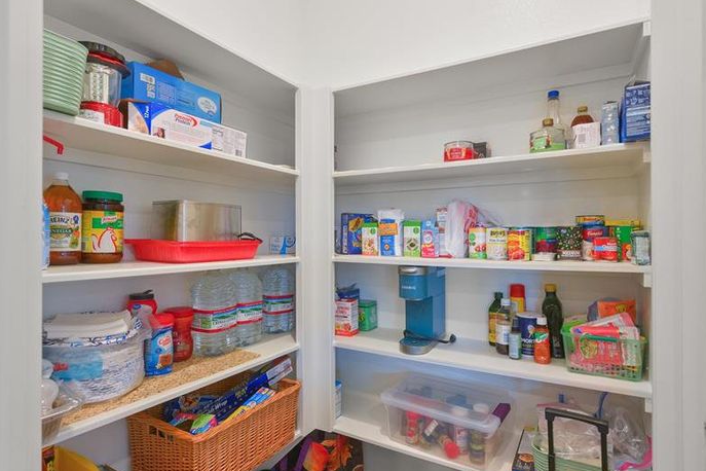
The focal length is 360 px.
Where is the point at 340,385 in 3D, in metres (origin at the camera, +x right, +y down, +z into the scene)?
(-0.05, 0.69, 1.64)

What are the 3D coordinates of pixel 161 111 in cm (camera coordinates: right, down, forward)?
(-56, -37, 111)

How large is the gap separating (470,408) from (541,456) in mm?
286

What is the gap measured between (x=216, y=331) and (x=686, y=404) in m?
1.35

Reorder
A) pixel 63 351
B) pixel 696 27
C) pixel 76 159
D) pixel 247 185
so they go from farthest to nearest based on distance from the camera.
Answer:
pixel 247 185
pixel 76 159
pixel 63 351
pixel 696 27

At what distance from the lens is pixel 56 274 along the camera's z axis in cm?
85

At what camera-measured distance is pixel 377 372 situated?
1.76 meters

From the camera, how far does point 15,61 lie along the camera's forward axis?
560mm

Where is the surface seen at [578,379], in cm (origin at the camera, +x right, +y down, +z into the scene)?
(71, 46, 108)

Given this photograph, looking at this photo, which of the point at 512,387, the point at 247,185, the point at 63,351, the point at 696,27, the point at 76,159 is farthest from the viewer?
the point at 247,185

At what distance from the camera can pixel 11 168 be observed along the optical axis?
1.81 ft

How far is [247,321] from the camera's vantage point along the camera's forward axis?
147 centimetres

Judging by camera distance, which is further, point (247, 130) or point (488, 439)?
point (247, 130)

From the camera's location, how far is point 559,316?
131cm

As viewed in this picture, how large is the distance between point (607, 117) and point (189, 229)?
1.40 m

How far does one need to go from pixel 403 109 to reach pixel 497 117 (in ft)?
1.48

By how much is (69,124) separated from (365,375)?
1.51 metres

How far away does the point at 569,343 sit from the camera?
1146mm

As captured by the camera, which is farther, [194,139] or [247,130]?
[247,130]

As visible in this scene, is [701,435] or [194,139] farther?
[194,139]

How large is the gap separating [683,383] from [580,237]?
610 mm

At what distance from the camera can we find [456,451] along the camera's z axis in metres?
1.29

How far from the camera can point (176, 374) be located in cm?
119
